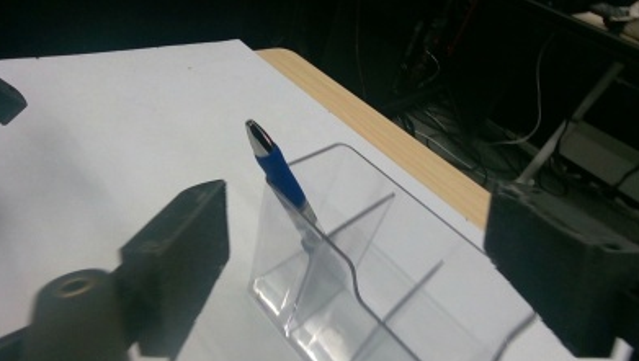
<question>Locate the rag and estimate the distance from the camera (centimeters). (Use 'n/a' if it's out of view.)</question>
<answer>n/a</answer>
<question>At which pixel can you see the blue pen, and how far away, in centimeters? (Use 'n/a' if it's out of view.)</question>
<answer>(280, 173), 16.3 cm</answer>
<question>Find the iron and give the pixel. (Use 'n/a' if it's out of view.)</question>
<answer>n/a</answer>
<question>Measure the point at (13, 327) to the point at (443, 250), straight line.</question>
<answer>22.9 cm.</answer>
